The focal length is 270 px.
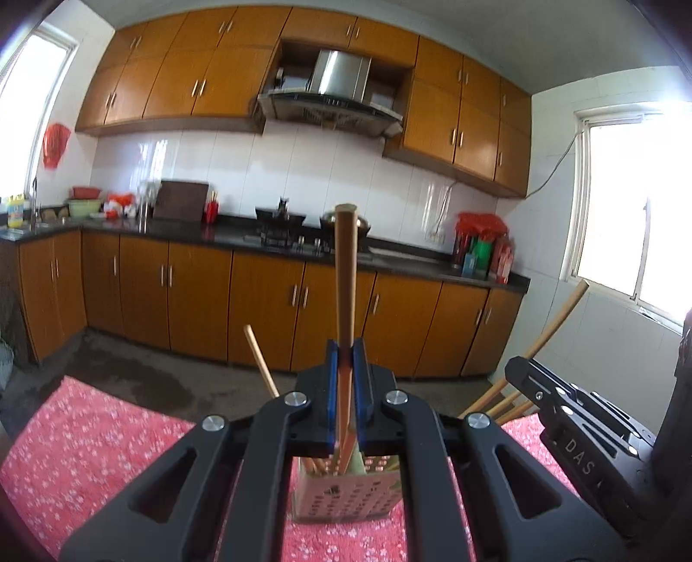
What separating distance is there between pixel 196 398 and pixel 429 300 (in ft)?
4.54

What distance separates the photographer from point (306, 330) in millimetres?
1414

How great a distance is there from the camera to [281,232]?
1478 millimetres

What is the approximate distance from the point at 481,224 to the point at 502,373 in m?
1.15

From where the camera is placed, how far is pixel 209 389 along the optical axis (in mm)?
1199

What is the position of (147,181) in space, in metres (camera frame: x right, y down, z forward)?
(-1.427, -0.728, 1.429)

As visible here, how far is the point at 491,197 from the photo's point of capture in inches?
78.28

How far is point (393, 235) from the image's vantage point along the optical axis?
1.93 metres

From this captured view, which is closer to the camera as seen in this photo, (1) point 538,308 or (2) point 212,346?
(2) point 212,346

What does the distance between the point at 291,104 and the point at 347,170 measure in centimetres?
64.1

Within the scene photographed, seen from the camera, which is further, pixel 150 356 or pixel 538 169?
pixel 538 169

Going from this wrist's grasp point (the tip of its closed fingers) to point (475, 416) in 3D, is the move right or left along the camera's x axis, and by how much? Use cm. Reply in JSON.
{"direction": "right", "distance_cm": 3.7}

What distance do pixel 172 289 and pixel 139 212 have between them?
84.6 centimetres

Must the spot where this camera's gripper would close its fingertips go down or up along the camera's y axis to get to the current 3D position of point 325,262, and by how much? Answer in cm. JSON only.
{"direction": "up", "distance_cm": 13.7}

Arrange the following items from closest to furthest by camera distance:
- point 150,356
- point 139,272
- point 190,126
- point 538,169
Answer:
point 139,272 → point 150,356 → point 190,126 → point 538,169

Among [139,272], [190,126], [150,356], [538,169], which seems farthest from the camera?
[538,169]

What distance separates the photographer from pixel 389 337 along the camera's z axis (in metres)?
1.51

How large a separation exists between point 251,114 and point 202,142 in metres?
0.57

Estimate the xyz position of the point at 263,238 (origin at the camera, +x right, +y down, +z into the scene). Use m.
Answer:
(-0.455, -0.246, 1.426)

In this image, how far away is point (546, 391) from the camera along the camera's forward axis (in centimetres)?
10.9

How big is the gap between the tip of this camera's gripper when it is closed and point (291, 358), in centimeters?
140.5

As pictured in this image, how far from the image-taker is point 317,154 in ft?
5.57

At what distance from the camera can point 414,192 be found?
1876 mm

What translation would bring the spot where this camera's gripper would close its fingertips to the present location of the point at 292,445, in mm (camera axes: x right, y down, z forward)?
(-14, 9, -70)

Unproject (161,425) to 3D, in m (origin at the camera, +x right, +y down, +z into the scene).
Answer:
(-0.288, 0.225, 0.301)

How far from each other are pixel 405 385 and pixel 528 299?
3.500 feet

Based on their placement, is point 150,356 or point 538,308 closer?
point 150,356
